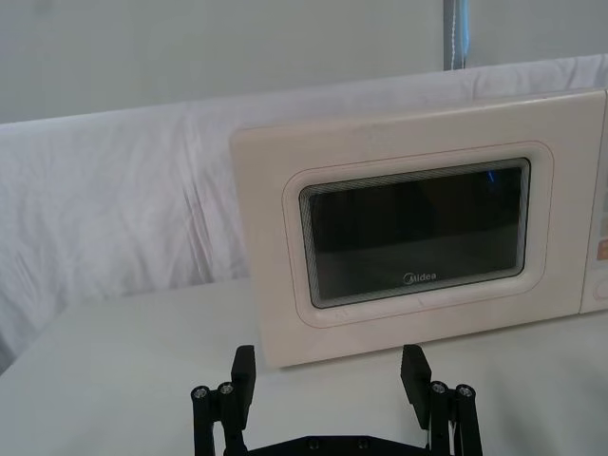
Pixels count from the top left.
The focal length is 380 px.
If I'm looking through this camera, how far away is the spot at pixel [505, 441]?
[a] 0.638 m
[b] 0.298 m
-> b
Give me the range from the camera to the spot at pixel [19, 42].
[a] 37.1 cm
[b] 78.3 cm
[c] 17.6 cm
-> b
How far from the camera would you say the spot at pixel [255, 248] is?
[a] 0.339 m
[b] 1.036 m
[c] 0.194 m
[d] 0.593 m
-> a
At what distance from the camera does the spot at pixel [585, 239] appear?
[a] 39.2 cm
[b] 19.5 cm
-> a
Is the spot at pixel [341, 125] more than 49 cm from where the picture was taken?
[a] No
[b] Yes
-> a
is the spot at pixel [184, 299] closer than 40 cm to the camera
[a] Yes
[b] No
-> b
